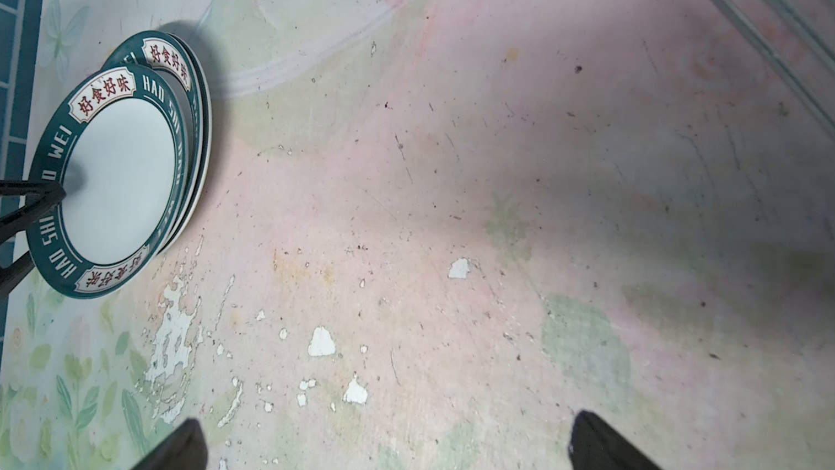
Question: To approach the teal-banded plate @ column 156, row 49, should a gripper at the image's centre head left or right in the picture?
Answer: Left

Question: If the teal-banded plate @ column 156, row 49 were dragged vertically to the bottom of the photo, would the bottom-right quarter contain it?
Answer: No

